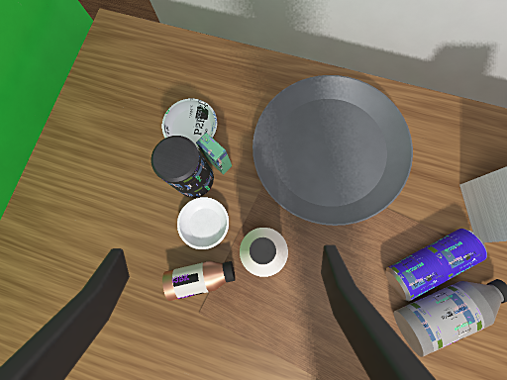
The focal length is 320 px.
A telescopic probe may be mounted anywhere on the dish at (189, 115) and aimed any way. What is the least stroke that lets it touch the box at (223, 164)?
around 0.013 metres

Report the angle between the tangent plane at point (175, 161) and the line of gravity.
around 90 deg

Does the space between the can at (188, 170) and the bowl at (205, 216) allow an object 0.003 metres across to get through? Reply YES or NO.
YES

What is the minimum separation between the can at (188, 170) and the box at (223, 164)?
around 0.006 metres

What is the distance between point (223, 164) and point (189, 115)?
around 0.130 metres

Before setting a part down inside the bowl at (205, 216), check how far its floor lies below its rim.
around 0.016 metres

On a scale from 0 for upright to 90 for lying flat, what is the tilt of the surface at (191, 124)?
around 90 deg

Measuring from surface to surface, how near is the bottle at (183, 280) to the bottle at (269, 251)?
around 0.023 metres

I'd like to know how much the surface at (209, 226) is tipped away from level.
around 0 deg

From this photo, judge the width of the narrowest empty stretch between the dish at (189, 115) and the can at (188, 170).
around 0.013 metres

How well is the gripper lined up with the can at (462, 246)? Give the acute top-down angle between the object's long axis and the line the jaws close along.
around 26 deg

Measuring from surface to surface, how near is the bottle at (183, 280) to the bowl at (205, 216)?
around 0.019 metres

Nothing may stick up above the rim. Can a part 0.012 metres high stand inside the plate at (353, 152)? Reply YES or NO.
YES

